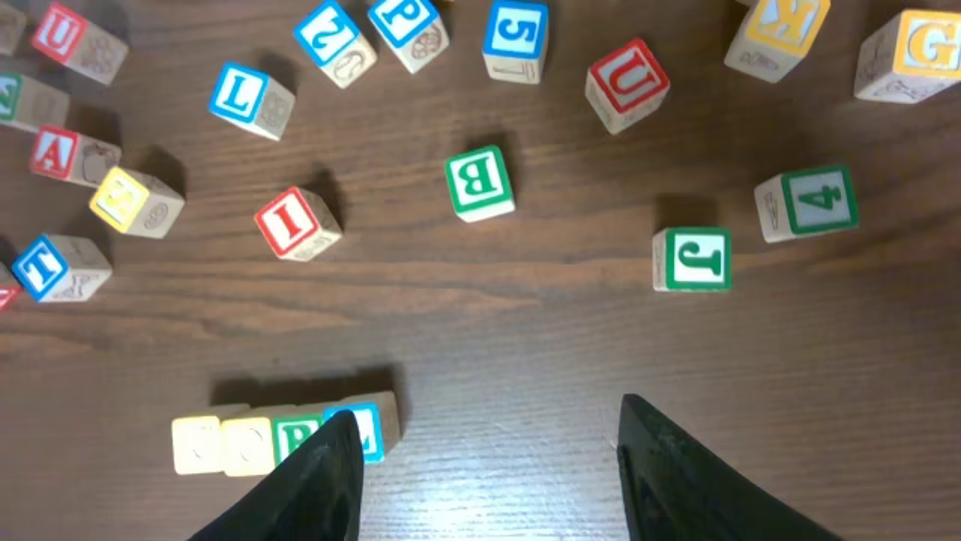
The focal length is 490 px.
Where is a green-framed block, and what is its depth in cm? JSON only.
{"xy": [478, 181], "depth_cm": 25.0}
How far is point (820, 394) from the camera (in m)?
0.248
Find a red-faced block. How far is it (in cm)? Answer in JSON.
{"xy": [628, 83], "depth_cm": 24.1}
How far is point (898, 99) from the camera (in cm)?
24.8
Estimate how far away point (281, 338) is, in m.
0.294
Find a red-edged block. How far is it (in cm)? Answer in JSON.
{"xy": [295, 220], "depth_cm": 26.4}
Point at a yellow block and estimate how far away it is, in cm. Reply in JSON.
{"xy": [786, 21], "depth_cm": 23.1}
